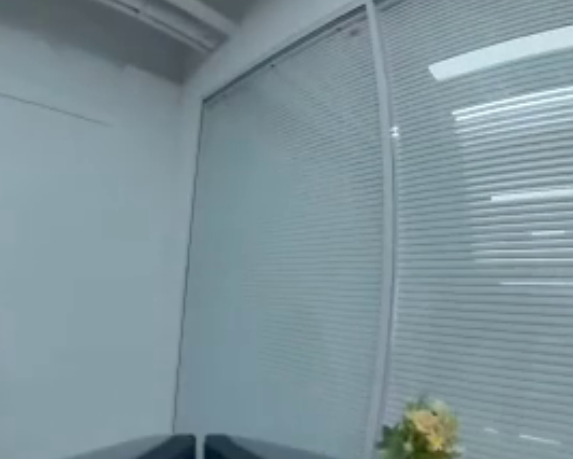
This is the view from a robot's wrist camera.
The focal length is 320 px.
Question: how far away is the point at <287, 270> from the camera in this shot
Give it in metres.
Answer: 1.26

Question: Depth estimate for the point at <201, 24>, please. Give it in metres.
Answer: 1.74

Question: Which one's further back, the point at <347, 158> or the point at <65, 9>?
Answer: point at <65, 9>

